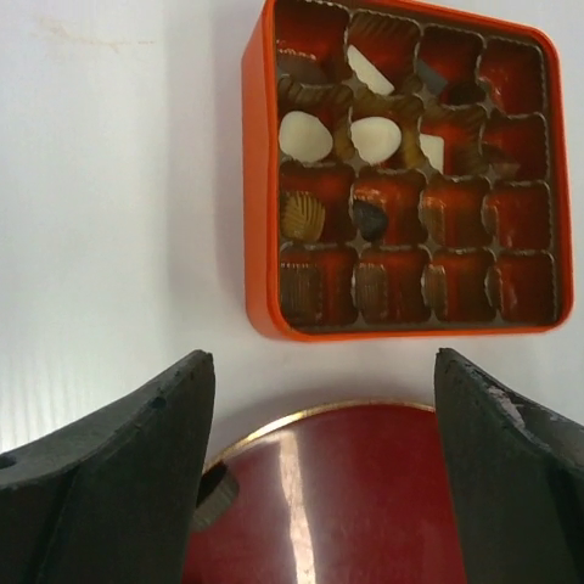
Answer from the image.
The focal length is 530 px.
> how far do I still have to push forward to be even with the square orange box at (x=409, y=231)
No need to be exact.
13 centimeters.
> In the left-right direction, how far is the square orange box from the fingers? No need to be exact.
5 centimeters right.
